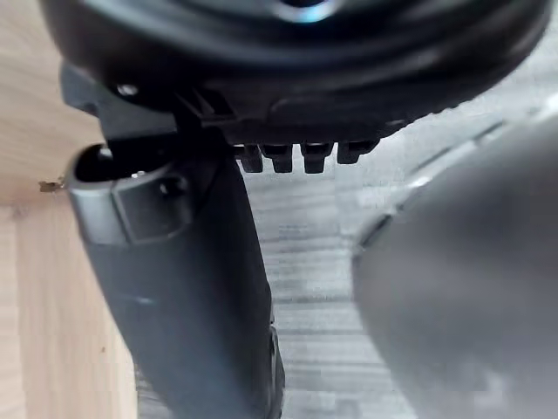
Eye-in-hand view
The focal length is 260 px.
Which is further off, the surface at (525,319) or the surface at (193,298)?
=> surface at (525,319)
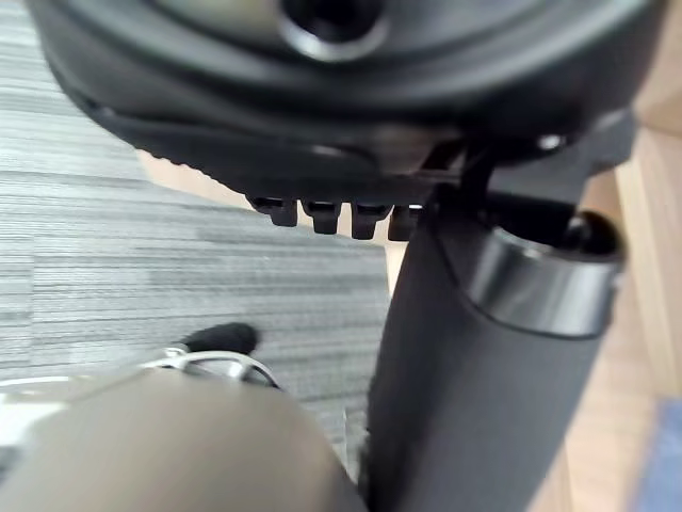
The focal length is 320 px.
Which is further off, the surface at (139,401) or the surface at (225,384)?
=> surface at (225,384)
